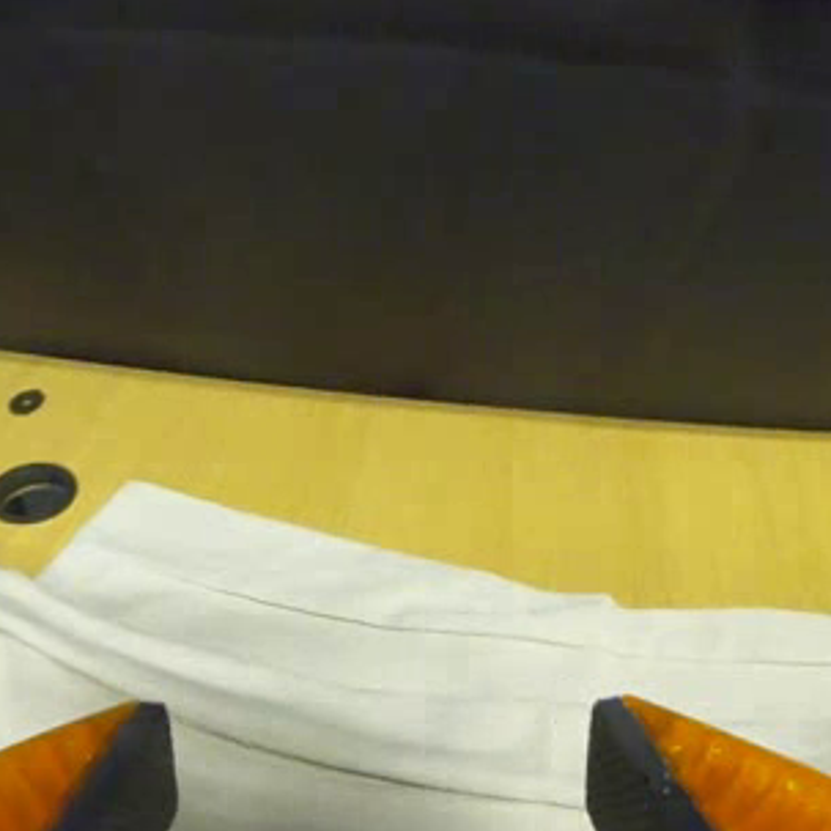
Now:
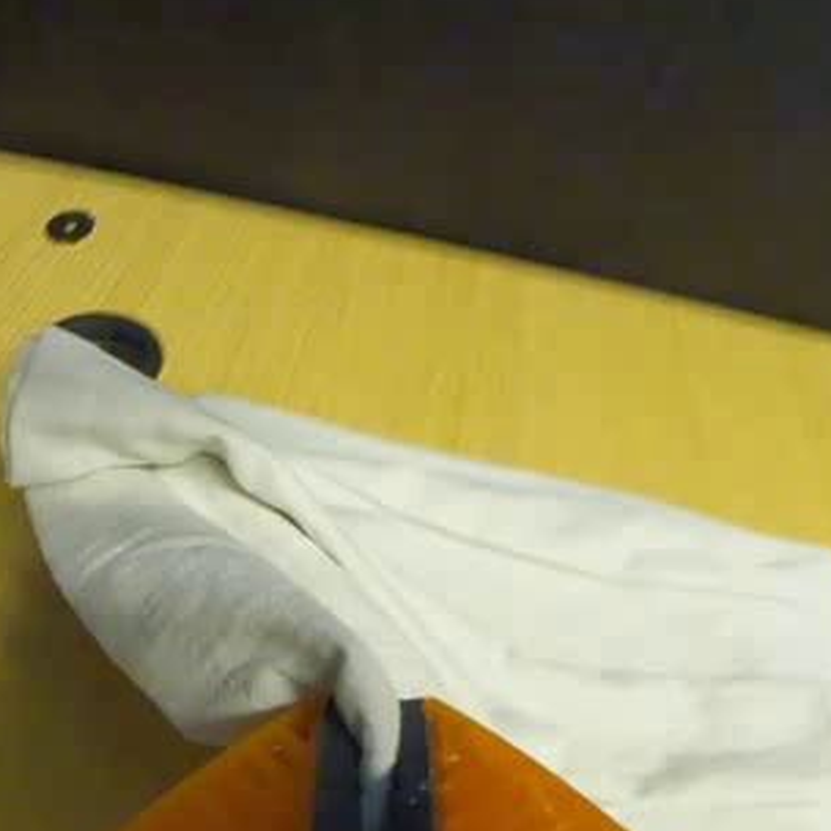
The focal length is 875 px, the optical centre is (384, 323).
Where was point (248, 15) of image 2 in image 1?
[94, 238]
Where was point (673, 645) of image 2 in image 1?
[418, 687]
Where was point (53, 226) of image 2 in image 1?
[15, 401]
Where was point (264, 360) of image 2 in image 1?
[151, 487]
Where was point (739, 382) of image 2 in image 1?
[559, 474]
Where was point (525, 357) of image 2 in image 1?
[361, 472]
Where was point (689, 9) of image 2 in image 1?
[377, 183]
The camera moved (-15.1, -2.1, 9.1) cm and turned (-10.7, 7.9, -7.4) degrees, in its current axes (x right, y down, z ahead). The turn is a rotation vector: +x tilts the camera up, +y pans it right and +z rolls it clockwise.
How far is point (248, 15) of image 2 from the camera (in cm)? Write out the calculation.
In image 1: (94, 238)
Lens distortion: too large to triangulate
Depth ~ 32.1 cm
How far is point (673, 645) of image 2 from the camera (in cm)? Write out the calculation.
In image 1: (418, 687)
Lens distortion: too large to triangulate
Depth ~ 27.0 cm
